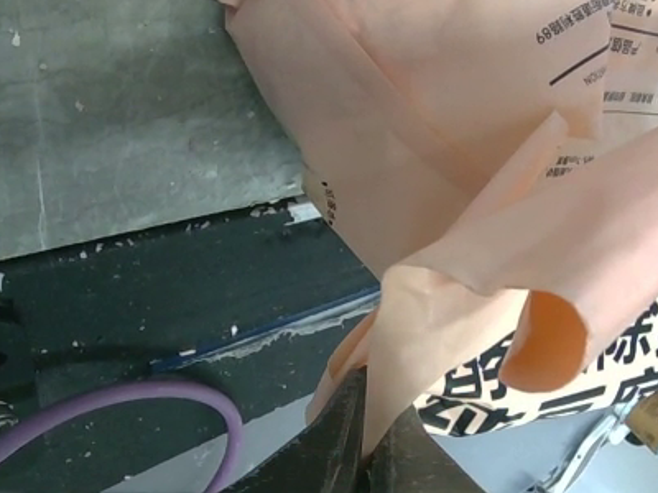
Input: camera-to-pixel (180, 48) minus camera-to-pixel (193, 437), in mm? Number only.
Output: -91
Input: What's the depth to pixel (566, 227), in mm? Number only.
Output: 104
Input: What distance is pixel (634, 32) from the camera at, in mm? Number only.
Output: 192
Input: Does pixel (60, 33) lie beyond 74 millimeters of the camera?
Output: yes
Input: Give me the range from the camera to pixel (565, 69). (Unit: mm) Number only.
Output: 164
